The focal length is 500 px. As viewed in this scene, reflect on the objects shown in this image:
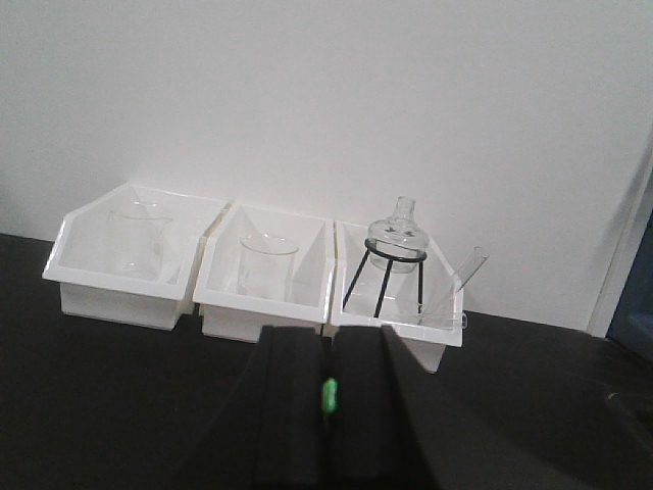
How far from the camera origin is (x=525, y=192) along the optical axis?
0.762 meters

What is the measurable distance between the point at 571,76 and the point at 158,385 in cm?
66.4

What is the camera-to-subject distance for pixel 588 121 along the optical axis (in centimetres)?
73.2

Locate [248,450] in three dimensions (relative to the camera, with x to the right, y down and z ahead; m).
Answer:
(-0.011, 0.033, 0.075)

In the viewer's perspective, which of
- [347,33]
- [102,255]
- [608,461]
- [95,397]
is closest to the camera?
[95,397]

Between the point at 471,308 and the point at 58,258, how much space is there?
0.599 meters

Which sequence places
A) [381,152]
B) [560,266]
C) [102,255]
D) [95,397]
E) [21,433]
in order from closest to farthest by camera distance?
[21,433] → [95,397] → [102,255] → [381,152] → [560,266]

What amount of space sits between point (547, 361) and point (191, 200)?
55.8 cm

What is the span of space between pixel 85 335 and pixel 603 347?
72.5 centimetres

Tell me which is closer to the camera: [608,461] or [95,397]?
[95,397]

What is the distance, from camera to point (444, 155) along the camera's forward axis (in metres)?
0.746

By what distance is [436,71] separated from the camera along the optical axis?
71.1 centimetres

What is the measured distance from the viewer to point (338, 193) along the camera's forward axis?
0.763m

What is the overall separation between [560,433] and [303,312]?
1.000ft

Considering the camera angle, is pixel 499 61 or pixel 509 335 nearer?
pixel 499 61

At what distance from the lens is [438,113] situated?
728 mm

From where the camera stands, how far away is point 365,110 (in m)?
0.726

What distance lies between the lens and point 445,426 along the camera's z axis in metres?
0.078

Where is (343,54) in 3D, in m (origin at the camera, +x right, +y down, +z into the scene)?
(0.025, -0.241, 0.704)

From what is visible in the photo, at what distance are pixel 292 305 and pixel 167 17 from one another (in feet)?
1.410

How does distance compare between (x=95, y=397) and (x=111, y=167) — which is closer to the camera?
(x=95, y=397)

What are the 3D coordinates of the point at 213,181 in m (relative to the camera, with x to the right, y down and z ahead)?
(-0.167, -0.070, 0.758)

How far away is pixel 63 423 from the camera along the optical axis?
16.98 inches
